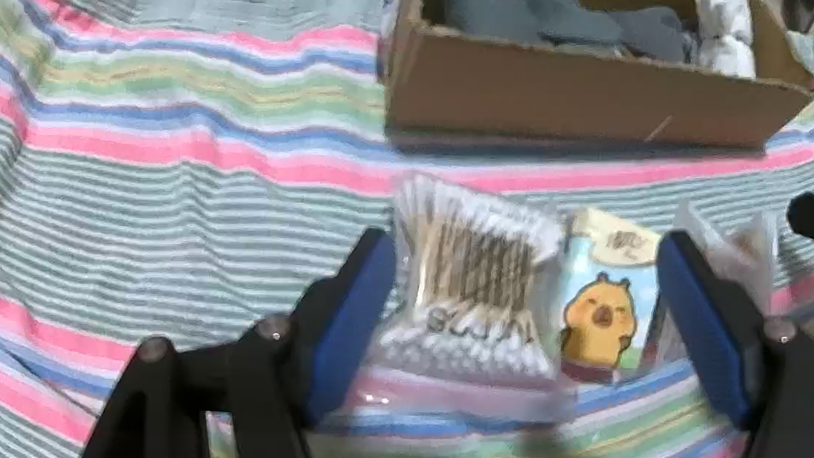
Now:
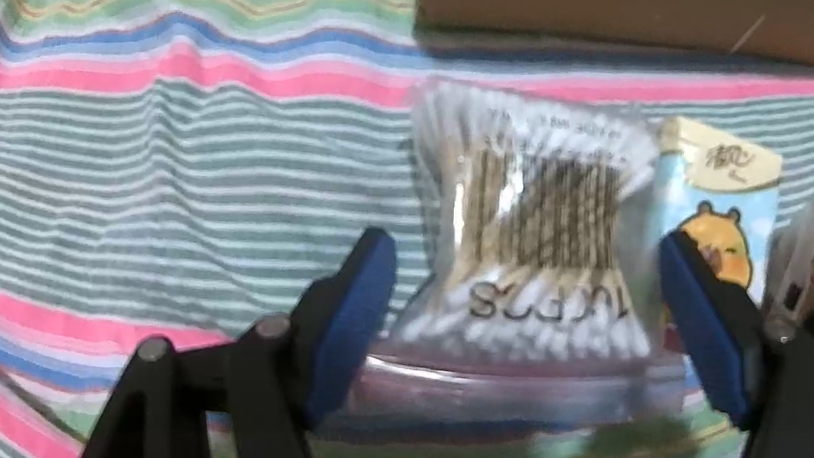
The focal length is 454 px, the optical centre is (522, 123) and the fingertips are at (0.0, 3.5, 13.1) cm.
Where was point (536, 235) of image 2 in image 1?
[474, 282]
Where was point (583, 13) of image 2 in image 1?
[517, 120]
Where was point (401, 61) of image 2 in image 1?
[375, 155]
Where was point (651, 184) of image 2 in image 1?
[556, 257]
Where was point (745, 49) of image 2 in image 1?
[658, 139]
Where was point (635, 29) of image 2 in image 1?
[561, 129]
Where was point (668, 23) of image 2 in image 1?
[588, 125]
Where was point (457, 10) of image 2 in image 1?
[418, 117]
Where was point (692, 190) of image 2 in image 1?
[593, 263]
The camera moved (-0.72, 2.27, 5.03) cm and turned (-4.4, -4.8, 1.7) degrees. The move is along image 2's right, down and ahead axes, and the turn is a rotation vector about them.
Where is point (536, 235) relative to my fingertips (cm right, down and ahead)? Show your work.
Same point in image 1: (474, 282)
Lens distortion: too large to triangulate
Depth ≈ 9.9 cm
Right of the camera = (x − centre x) × depth ÷ focal length = (536 − 522) × 9.9 ÷ 454 = 0.3 cm
Down from the camera = (y − centre y) × depth ÷ focal length = (235 − 123) × 9.9 ÷ 454 = 2.4 cm
From the fingertips = (right, down, depth) − fingertips = (0.3, 2.4, 9.9) − (0.0, 3.5, 13.1) = (0.3, -1.1, -3.2) cm
Is that point where the fingertips would close? maybe
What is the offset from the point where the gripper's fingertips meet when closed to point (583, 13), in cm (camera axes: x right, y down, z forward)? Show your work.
Same point in image 1: (517, 120)
Lens distortion: small
Without the rotation = (517, 120) rotated by (4.4, 4.8, -1.7) degrees = (555, 85)
Shift in y = 85 − 13 = 72 px
Pixels from centre = 85 − 123 = -38 px
Depth = (focal length × move down − pixels from centre × move ahead) ÷ shift = (454 × 2.27 − (-38) × 5.03) ÷ 72 = (1030.58 − (-191.14)) ÷ 72 = 1221.72 ÷ 72 = 17.0 cm
Right of the camera = (x − centre x) × depth ÷ focal length = (583 − 522) × 17.0 ÷ 454 = 2.3 cm
Down from the camera = (y − centre y) × depth ÷ focal length = (13 − 123) × 17.0 ÷ 454 = -4.1 cm
From the fingertips = (right, down, depth) − fingertips = (2.3, -4.1, 17.0) − (0.0, 3.5, 13.1) = (2.3, -7.6, 3.9) cm
Is that point where the fingertips would close? no
